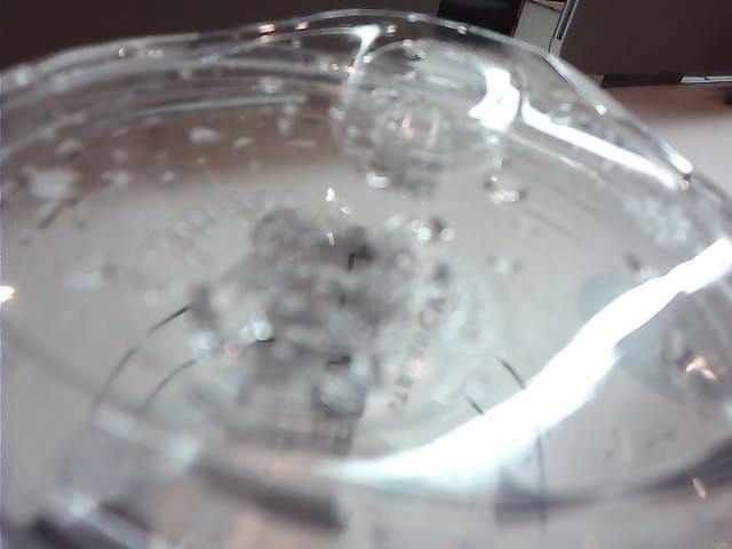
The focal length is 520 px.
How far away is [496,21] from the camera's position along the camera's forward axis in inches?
26.68

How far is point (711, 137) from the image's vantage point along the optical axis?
0.601 meters

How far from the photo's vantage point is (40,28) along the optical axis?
28.6 cm

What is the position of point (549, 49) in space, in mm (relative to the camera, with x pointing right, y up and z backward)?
(198, 258, -595)

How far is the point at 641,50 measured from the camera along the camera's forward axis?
0.647 metres

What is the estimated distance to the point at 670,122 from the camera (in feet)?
2.008

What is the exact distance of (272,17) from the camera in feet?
1.172

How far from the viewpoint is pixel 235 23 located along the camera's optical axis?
346 millimetres

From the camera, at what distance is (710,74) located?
30.20 inches

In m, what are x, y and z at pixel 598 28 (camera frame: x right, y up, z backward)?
(0.251, 0.279, -0.588)

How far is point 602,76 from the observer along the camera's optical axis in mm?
647
